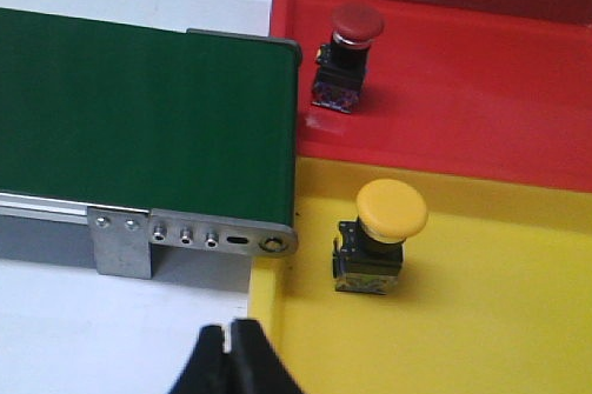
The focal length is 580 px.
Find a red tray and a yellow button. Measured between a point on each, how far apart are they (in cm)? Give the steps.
Red tray: pixel (485, 82), depth ≈ 48.8 cm
Yellow button: pixel (391, 208), depth ≈ 30.9 cm
Difference across the image ≈ 16.7 cm
Depth difference = 48.8 - 30.9 = 17.9 cm
Distance = √(difference across the image² + depth difference²) = √(16.7² + 17.9²) = 24.5 cm
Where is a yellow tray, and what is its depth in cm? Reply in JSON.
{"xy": [461, 376], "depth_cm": 33.5}
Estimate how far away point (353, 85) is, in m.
0.43
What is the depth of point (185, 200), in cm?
31.2
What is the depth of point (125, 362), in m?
0.33
